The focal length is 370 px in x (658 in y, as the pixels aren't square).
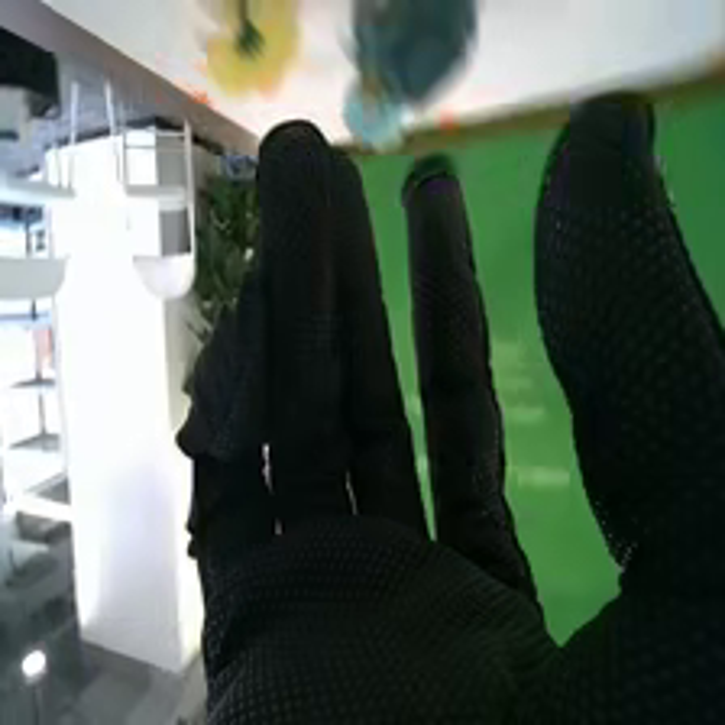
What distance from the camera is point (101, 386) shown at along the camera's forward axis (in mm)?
2618

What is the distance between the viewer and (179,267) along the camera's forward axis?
7.857ft

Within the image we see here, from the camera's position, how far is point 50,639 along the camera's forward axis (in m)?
3.102

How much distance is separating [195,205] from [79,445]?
1.356m

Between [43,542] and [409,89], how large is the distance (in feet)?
16.369

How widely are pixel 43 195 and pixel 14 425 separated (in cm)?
238.0

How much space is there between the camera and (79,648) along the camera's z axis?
3017mm

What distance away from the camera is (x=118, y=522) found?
265.9 centimetres

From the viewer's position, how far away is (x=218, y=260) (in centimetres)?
265.3

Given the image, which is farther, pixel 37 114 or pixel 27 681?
pixel 27 681

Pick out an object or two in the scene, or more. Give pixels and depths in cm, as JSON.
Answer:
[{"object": "yellow flower", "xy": [254, 46], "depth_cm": 15.9}]

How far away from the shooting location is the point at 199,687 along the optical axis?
8.972 feet

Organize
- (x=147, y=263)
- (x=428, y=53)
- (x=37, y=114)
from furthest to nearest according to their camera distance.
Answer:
(x=147, y=263) → (x=37, y=114) → (x=428, y=53)

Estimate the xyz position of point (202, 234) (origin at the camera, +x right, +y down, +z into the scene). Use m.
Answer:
(-1.188, -0.511, 2.642)

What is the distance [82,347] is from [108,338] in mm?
240

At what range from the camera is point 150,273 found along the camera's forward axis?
92.95 inches

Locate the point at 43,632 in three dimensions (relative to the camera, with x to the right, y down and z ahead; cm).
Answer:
(-279.1, 133.0, 314.2)
